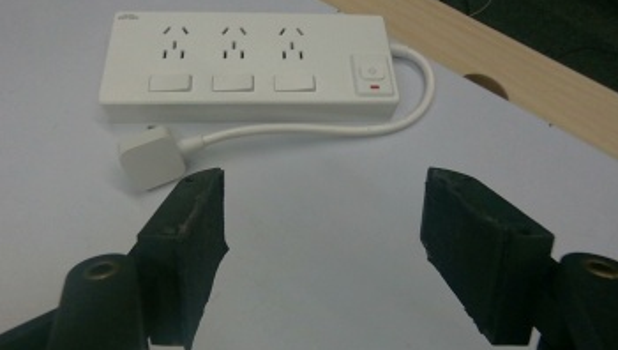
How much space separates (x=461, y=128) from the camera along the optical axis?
12.03 inches

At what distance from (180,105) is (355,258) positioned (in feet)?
0.520

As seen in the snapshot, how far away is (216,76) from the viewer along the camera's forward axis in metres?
0.271

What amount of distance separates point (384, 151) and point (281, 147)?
76 mm

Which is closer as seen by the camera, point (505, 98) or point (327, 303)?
point (327, 303)

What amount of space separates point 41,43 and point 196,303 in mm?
324

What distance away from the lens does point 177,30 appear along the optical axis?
0.938 ft

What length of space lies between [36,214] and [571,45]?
155.0 centimetres

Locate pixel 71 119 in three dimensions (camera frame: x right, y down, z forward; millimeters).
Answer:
(-176, -41, 273)

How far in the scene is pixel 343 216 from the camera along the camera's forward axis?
26.4 centimetres

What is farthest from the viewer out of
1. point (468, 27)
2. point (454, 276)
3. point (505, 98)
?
point (468, 27)

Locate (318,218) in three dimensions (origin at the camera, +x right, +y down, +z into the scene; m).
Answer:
(0.006, 0.029, 0.262)

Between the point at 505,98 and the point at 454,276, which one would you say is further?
the point at 505,98

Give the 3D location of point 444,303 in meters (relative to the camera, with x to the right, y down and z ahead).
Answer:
(0.085, 0.081, 0.247)

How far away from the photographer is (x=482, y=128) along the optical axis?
30.8 cm

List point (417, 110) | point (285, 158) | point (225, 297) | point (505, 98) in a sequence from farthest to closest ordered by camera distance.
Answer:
point (505, 98), point (417, 110), point (285, 158), point (225, 297)

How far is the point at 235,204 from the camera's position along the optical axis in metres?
0.260

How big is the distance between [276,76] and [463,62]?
0.638ft

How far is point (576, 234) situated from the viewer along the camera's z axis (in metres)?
0.277

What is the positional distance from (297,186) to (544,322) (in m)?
0.205

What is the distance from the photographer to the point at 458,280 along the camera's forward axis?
8.7cm

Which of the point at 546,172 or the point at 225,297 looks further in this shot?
the point at 546,172

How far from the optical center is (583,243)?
0.275 metres
